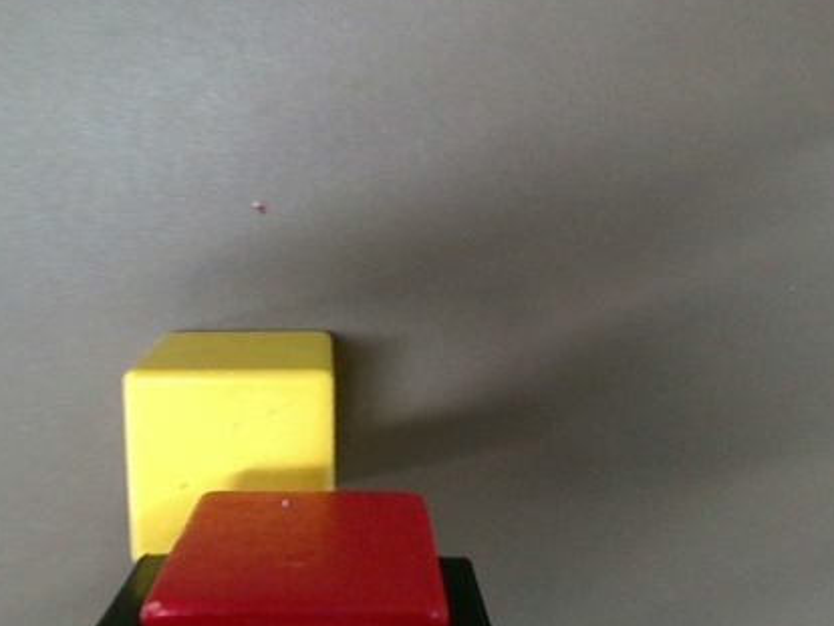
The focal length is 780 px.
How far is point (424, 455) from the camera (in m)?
0.25
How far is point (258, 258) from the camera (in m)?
0.23
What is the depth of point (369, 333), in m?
0.24
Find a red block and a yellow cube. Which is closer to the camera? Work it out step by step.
Red block: at (295, 616), depth ≈ 12.5 cm
Yellow cube: at (228, 409), depth ≈ 19.7 cm
Compare the depths: 12.5 < 19.7
Answer: red block
